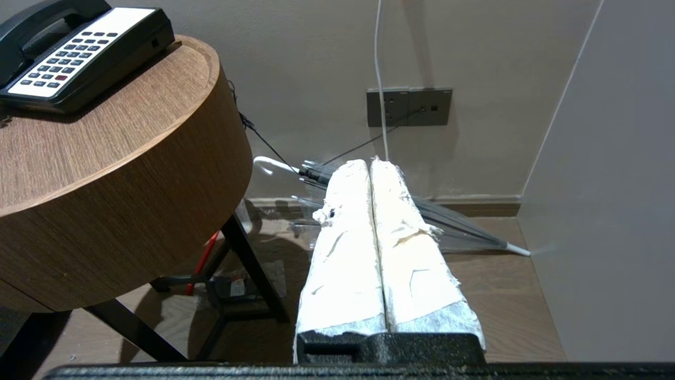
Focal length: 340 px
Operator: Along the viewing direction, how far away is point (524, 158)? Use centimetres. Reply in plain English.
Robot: The depth of point (524, 158) is 78.4 cm.
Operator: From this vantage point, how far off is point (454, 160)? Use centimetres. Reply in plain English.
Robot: From the lens, point (454, 160) is about 81.4 cm away.
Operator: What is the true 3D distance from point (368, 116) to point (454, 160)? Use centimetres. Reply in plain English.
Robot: A straight line from point (368, 116) to point (454, 160) would be 24.2 cm long.
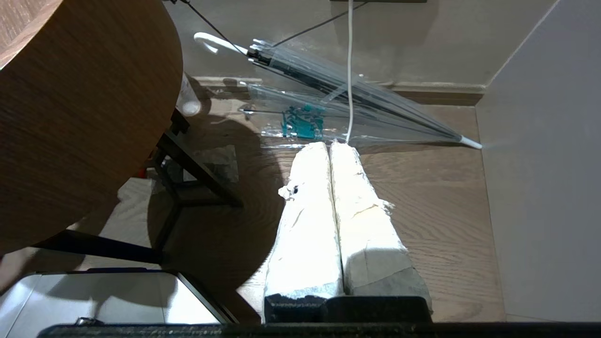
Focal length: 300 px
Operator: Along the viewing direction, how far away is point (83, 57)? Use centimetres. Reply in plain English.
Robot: The depth of point (83, 57) is 21.9 cm.
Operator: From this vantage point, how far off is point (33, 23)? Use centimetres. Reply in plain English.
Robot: From the lens, point (33, 23) is about 19.0 cm away.
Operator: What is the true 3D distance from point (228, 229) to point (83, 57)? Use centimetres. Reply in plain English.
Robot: A straight line from point (228, 229) to point (83, 57) would be 56.3 cm long.
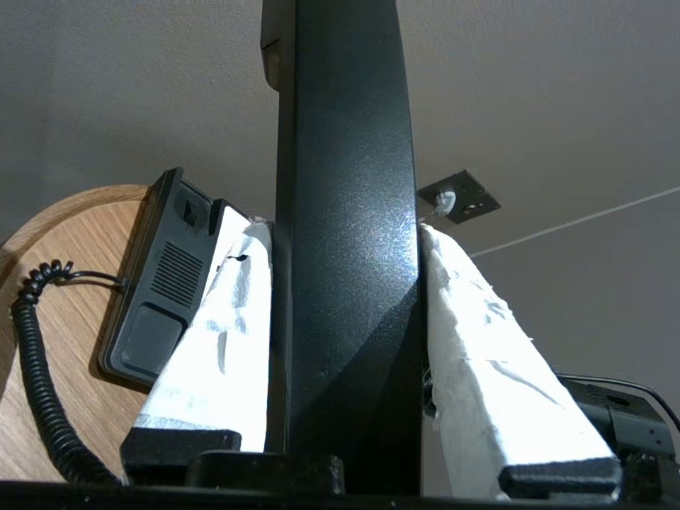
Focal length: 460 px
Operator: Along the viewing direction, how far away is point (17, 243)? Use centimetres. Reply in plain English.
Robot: The depth of point (17, 243) is 34.6 cm.
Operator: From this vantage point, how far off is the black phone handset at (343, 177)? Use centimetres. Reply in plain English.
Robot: From the lens, the black phone handset at (343, 177) is about 10.8 cm away.
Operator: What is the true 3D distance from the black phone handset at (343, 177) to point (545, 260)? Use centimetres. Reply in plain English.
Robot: A straight line from the black phone handset at (343, 177) to point (545, 260) would be 98.6 cm long.
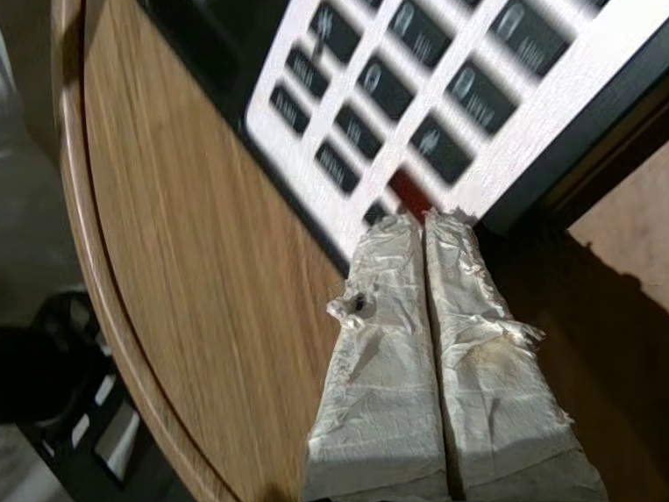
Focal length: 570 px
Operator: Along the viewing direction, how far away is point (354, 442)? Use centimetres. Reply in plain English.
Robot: The depth of point (354, 442) is 7.5 cm.
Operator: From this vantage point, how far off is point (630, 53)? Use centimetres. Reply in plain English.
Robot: From the lens, point (630, 53) is about 9.3 cm away.
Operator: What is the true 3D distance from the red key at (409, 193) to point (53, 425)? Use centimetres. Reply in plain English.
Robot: A straight line from the red key at (409, 193) to point (53, 425) would be 52.2 cm long.
